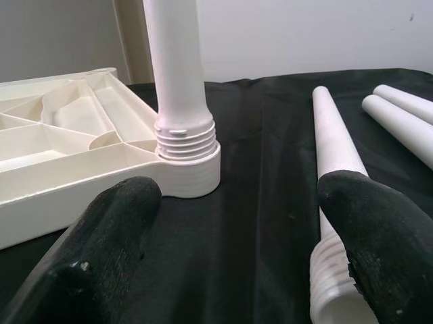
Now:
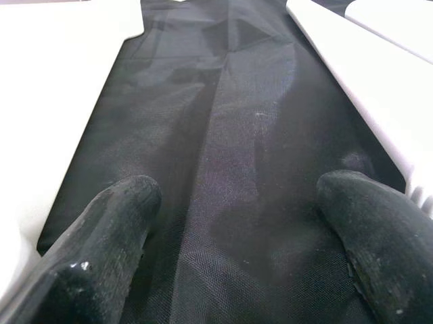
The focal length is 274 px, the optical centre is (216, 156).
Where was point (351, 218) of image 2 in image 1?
on the gripper
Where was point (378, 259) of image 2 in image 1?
on the gripper
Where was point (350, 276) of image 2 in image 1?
on the gripper
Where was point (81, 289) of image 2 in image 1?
on the gripper
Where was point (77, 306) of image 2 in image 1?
on the gripper
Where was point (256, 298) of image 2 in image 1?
out of view
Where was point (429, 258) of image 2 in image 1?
on the gripper
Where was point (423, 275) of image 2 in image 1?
on the gripper
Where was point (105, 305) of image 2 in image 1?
on the gripper
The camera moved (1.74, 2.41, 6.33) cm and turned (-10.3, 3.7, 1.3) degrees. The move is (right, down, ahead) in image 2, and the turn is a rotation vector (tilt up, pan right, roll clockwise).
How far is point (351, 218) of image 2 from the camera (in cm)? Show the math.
Match in image 1: it moves with the camera, so can't triangulate
Estimated depth ≈ 7.5 cm
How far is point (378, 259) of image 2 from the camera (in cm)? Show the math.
Match in image 1: it moves with the camera, so can't triangulate
Estimated depth ≈ 6.5 cm
